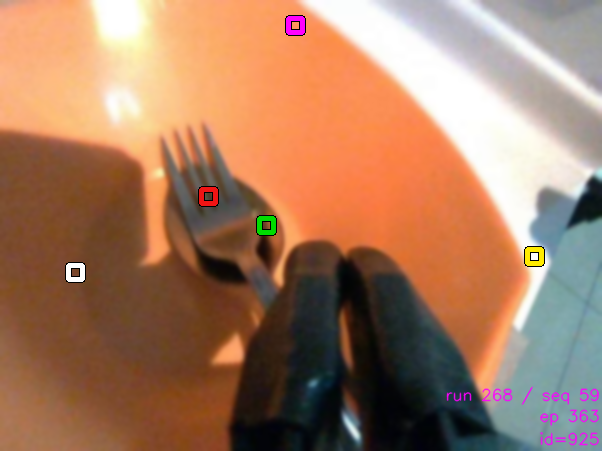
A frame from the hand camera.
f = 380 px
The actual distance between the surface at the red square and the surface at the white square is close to 5.4 centimetres.
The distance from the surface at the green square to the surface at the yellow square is 15.8 centimetres.
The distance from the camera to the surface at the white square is 13.2 centimetres.
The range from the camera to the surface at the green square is 15.6 centimetres.
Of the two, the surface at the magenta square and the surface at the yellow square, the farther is the surface at the yellow square.
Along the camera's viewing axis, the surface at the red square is 15.5 centimetres out.
